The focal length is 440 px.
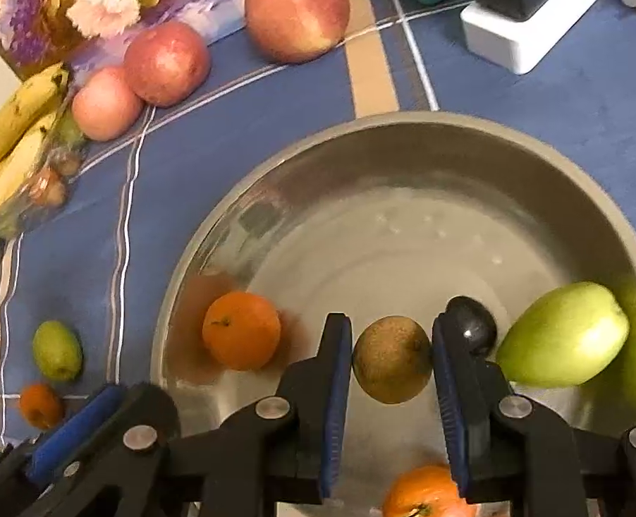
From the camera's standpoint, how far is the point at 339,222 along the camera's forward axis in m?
0.229

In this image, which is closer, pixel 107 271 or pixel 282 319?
pixel 282 319

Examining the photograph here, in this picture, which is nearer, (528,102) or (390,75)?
(528,102)

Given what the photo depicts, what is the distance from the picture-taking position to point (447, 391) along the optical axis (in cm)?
9.1

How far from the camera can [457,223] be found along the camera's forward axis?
0.659 ft

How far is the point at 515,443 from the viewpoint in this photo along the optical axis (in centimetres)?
7.1

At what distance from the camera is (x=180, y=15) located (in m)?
0.342

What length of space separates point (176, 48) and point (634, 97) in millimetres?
330

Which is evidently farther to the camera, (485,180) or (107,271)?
(107,271)

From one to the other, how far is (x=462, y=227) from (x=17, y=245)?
45.6 cm

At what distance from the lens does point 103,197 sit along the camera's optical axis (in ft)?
1.126

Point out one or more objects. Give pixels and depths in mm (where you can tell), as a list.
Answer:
- green mango [562,336]: 133 mm
- dark plum [470,324]
- brownish round fruit [393,359]: 118 mm
- orange [241,331]: 199 mm
- bowl [410,154]: 208 mm

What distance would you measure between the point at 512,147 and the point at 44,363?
0.328 metres

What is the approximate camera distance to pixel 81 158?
1.264 ft

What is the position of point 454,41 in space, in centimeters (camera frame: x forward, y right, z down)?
(24.6, 8.6, -14.1)

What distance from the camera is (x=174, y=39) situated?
30.7 centimetres

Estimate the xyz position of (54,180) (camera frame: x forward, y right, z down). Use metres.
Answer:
(0.362, -0.261, -0.067)
